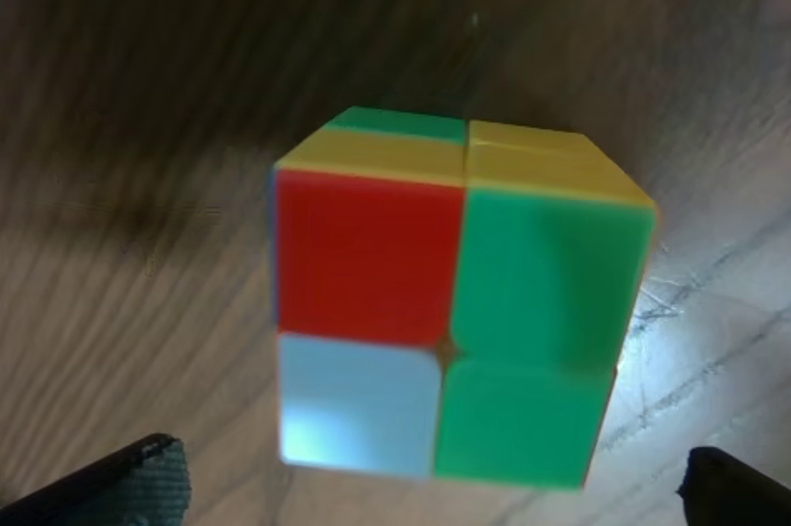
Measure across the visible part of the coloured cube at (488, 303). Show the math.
True size ≈ 4.8 cm
Opposite edges: (277, 280), (628, 319)
Size in the image = √((628 - 277)² + (319 - 280)²) = 353 px
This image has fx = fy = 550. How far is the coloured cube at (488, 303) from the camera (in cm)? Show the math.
Distance = focal length × true size / size in the image = 550 × 4.8 / 353 = 7.5 cm
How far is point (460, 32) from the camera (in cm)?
10.6
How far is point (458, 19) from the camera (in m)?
0.10
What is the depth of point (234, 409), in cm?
14.8
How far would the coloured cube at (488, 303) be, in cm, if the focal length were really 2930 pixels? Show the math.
Distance = focal length × true size / size in the image = 2930 × 4.8 / 353 = 39.8 cm
